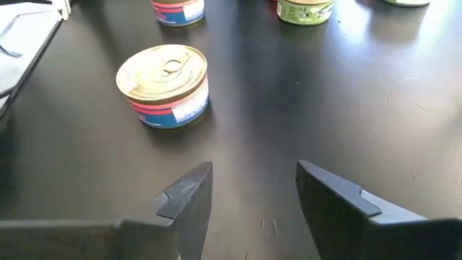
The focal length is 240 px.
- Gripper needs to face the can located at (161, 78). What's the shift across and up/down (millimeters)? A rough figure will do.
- 81 millimeters to the left / 25 millimeters up.
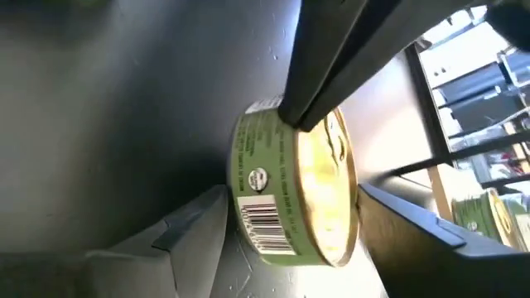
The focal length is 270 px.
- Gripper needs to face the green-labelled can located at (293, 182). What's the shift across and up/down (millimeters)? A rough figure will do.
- 2 millimeters to the left / 12 millimeters up.
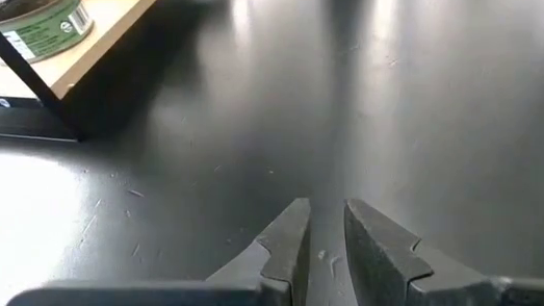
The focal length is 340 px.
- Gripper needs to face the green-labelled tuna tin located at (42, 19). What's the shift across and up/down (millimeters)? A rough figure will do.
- 199 millimeters to the left / 67 millimeters up.
